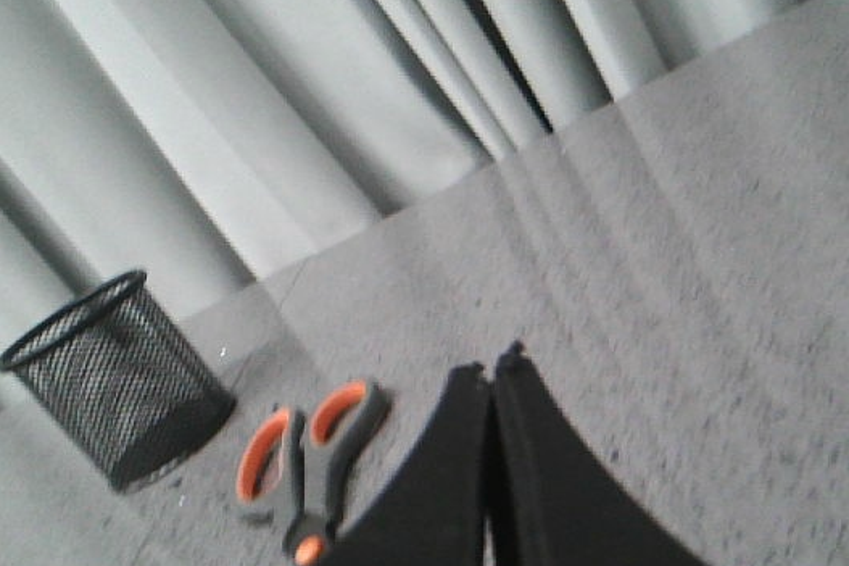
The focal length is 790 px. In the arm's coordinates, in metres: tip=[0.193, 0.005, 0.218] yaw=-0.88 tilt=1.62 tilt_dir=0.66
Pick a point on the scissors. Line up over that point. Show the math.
Scissors: pixel (297, 460)
Where the gripper would land: below the image
Gap right in the image ≈ -0.150 m
Gap up in the image ≈ 0.200 m
Image right, in the arm's axes = (cos(yaw), sin(yaw)) = (cos(-0.88), sin(-0.88)) = (0.637, -0.771)
Image up, in the arm's axes = (-sin(yaw), cos(yaw)) = (0.771, 0.637)
Move = gap right * image right + gap up * image up = -0.150 * (0.637, -0.771) + 0.200 * (0.771, 0.637) = (0.059, 0.243) m
New position = tip + move = (0.193, 0.005) + (0.059, 0.243) = (0.252, 0.248) m
Distance to move = sqrt(0.059^2 + 0.243^2) = 0.250 m
Lined up before the move (within 0.02 m)? 0.250 >= 0.02, so no
